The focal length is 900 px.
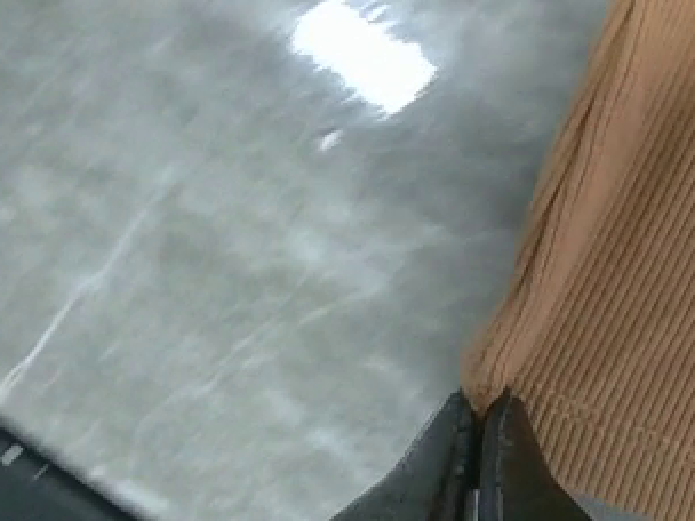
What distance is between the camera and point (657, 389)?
0.444ft

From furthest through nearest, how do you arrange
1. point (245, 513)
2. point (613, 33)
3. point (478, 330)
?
point (245, 513)
point (478, 330)
point (613, 33)

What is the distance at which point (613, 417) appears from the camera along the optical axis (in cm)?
13.9

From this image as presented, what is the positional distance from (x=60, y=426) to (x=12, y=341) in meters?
0.02

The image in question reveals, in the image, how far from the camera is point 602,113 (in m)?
0.13

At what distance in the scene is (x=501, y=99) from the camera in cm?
13.3

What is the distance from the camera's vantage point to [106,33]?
14.6cm

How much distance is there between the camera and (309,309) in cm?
15.2

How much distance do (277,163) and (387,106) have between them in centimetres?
2.0

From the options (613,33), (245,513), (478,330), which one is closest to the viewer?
(613,33)

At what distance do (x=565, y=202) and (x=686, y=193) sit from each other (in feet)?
0.06

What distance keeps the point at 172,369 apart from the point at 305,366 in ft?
0.08

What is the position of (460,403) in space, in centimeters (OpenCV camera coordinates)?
(1.8, 2.3, 14.0)

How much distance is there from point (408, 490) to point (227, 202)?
0.07 m

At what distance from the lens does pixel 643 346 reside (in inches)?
5.30

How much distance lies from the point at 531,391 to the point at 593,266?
0.077 ft

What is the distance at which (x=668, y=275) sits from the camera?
131 millimetres

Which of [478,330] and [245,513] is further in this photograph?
[245,513]

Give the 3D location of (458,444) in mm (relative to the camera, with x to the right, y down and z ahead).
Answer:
(15, 24, 117)

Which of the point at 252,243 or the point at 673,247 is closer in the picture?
the point at 673,247

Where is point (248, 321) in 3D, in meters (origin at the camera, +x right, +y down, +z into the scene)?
(-0.016, 0.010, 0.156)

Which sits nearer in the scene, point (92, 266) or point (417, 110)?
point (417, 110)

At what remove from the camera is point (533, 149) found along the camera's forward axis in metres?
0.13
